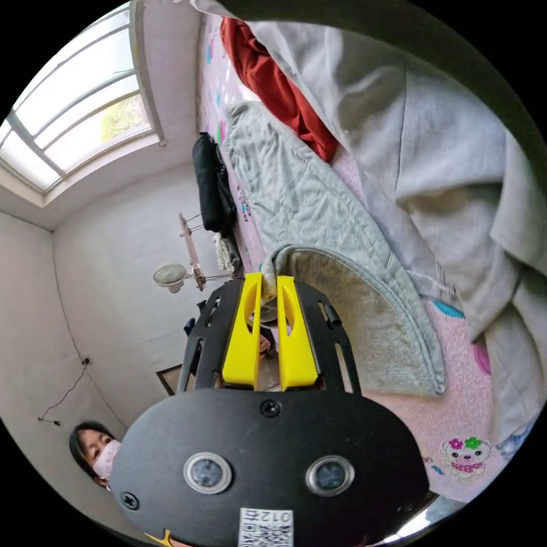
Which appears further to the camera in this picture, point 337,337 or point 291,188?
point 291,188

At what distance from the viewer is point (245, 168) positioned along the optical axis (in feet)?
1.515

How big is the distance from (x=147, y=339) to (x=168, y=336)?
278 mm

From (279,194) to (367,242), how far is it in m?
0.244

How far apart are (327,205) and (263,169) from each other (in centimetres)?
22.9

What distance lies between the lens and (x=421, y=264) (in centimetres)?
14.4

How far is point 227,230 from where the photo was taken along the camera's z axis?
1.139 meters

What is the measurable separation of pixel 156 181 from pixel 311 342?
2.618 metres

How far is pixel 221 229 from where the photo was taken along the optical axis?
1.039m

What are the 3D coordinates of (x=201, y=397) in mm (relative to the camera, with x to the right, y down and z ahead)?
(-23, 40, 44)

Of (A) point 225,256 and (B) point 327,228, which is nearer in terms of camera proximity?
(B) point 327,228

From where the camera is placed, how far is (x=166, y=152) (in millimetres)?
1501

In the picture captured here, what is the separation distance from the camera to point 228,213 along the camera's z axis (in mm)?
863

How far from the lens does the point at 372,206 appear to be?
0.170 meters

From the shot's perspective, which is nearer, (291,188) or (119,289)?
(291,188)

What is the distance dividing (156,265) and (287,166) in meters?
2.062

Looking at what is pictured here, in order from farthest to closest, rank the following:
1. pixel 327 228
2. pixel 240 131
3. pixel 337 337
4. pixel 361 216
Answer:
1. pixel 240 131
2. pixel 327 228
3. pixel 361 216
4. pixel 337 337

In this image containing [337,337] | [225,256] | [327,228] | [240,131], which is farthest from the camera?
[225,256]

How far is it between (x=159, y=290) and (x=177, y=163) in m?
1.642

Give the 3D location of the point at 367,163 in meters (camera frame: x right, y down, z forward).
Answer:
(0.079, -0.091, 0.116)

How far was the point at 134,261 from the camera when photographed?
1.689 m

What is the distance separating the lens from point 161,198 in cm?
180.9

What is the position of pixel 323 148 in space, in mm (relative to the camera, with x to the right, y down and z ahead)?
(71, -174, 200)
